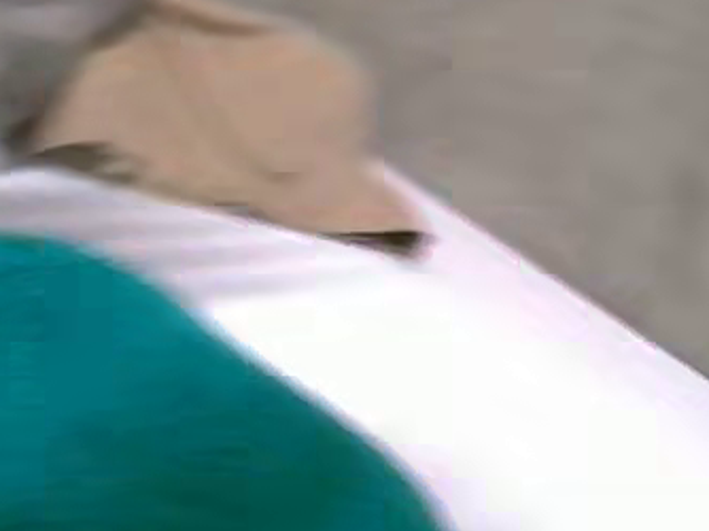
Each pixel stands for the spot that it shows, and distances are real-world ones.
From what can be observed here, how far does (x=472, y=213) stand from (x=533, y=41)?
0.493ft

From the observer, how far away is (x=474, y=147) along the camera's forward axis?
708 mm

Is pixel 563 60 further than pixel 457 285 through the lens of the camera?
Yes

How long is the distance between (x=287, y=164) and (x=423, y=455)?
0.235 metres

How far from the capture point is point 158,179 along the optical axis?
45.3 cm

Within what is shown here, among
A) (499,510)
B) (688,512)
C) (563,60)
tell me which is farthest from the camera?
(563,60)

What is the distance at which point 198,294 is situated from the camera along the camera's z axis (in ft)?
1.249

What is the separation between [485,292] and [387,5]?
32.6 centimetres

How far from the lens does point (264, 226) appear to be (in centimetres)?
48.1

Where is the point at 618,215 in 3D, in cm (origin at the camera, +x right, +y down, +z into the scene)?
(19.8, -3.9, 64.0)

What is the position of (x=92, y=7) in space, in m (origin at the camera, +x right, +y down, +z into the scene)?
(-0.150, -0.147, 0.459)

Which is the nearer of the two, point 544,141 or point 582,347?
point 582,347

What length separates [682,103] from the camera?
60.5 centimetres

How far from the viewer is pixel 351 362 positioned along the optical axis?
0.388 metres

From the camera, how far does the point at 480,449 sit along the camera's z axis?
14.69 inches

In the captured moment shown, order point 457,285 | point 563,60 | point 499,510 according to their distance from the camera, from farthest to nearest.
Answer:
point 563,60 → point 457,285 → point 499,510

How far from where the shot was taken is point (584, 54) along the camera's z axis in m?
0.645

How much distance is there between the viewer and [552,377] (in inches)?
18.83

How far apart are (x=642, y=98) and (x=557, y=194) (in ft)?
0.319

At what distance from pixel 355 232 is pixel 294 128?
9.1cm

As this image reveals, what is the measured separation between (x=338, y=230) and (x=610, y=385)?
183 millimetres

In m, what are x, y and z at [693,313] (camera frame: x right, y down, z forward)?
(0.240, 0.033, 0.615)
